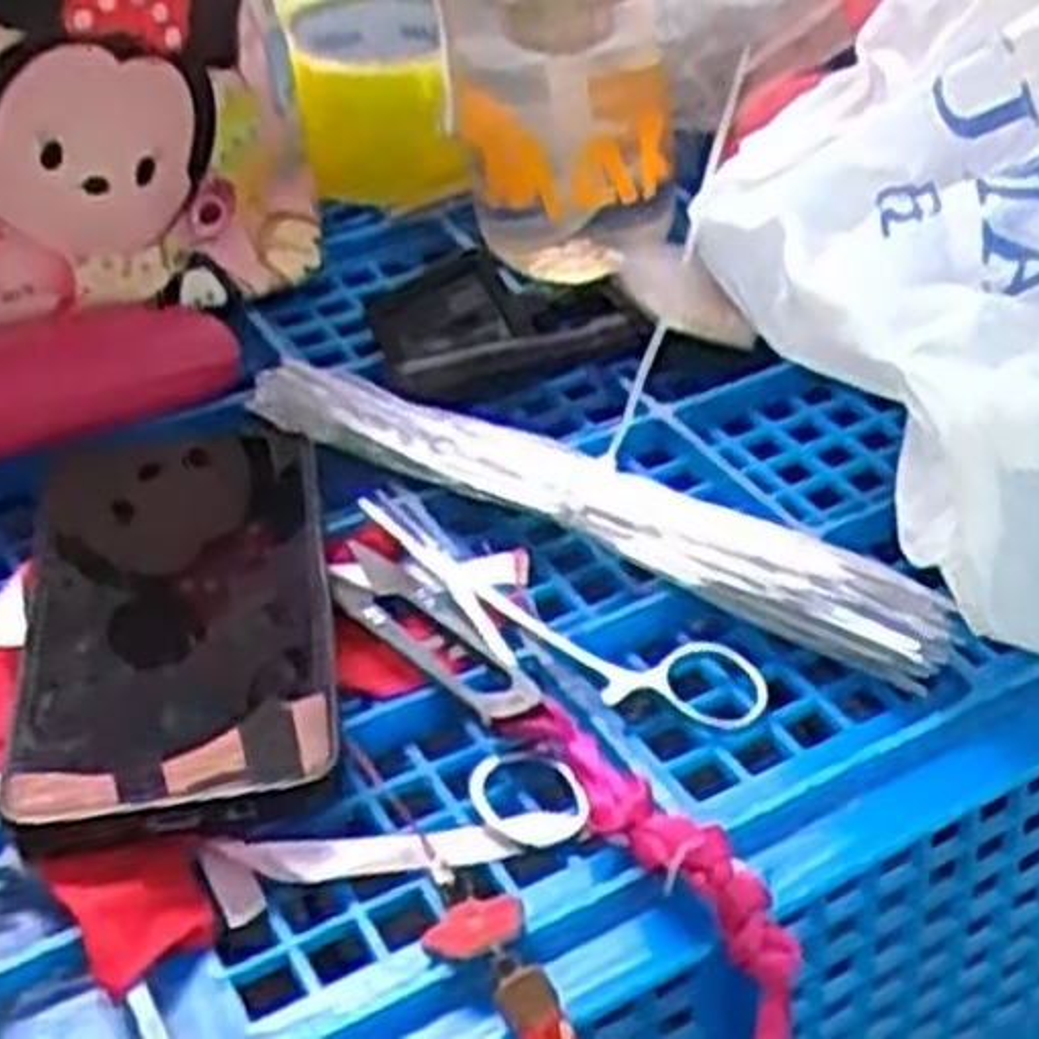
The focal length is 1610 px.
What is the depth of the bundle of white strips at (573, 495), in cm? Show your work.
Edge pixels: (270, 370), (952, 650)
True span across the view: about 22.5 cm
Apparent span = sqrt((952 - 270)^2 + (650 - 370)^2) = 737 px
Distance from the camera = focal length * true span / apparent span = 1610 * 22.5 / 737 = 49.2 cm
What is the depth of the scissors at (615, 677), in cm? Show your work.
Edge pixels: (358, 503), (768, 700)
True span across the view: about 12.7 cm
Apparent span = sqrt((768 - 358)^2 + (700 - 503)^2) = 455 px
Distance from the camera = focal length * true span / apparent span = 1610 * 12.7 / 455 = 44.9 cm
